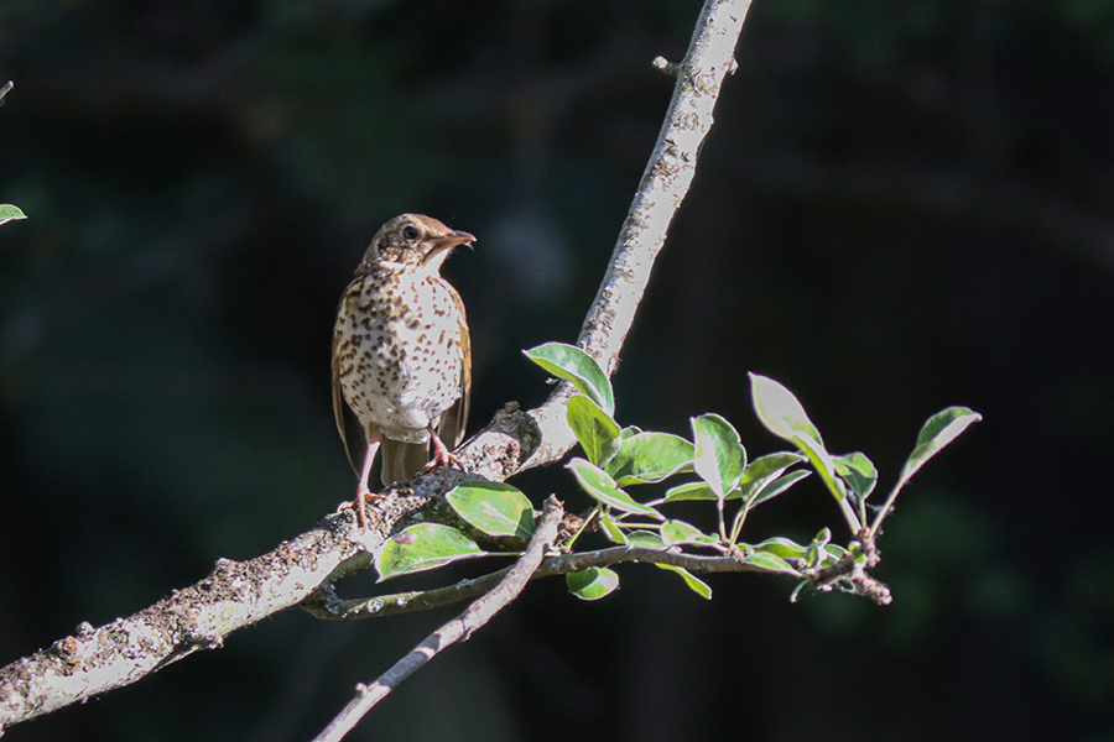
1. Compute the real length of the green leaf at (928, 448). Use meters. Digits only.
0.069
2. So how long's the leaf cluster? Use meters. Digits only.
0.289
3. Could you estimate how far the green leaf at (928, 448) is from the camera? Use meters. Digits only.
0.781
